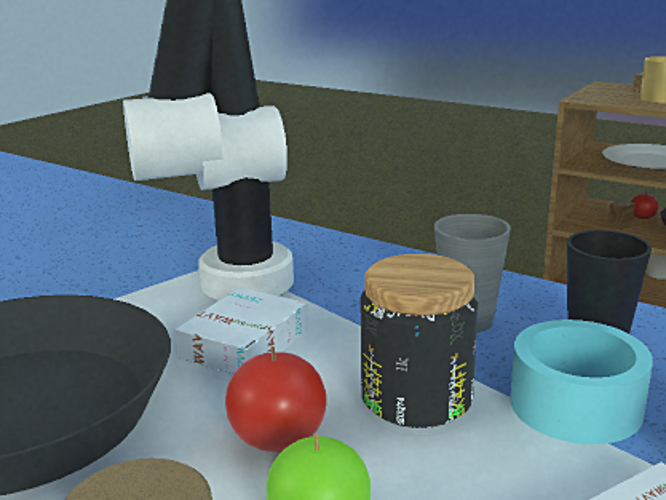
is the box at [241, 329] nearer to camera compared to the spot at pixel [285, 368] no
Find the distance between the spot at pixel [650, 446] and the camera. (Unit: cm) 54.2 centimetres or so.
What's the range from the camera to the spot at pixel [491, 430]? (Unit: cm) Maybe 56.3 centimetres.
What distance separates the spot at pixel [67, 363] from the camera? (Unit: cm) Around 66.0 centimetres.
